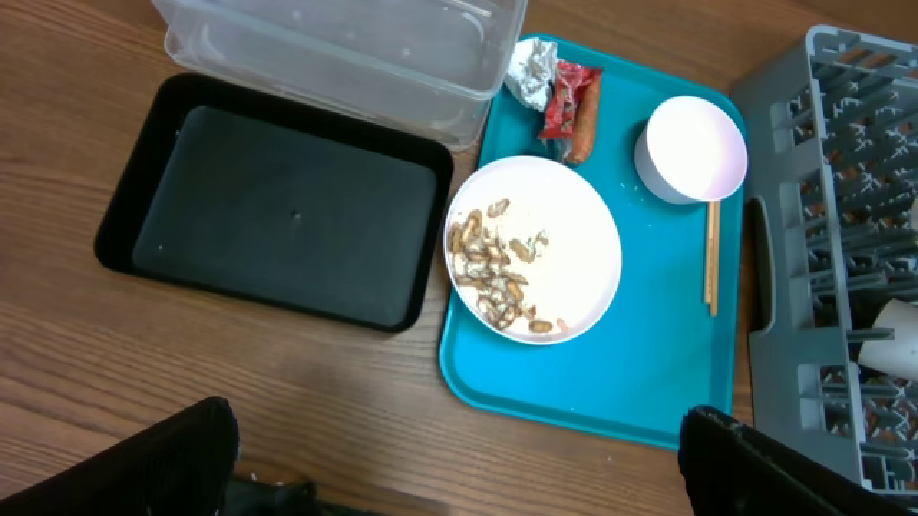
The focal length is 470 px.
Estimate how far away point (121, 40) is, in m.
0.45
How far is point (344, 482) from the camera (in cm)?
40.1
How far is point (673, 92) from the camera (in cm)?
55.3
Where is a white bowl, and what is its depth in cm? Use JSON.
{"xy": [555, 201], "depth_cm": 47.7}
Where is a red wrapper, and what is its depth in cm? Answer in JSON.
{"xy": [575, 76], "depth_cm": 50.2}
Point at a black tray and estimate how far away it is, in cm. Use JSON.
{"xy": [278, 201], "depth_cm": 44.1}
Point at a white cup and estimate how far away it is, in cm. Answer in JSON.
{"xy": [887, 356], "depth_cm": 43.2}
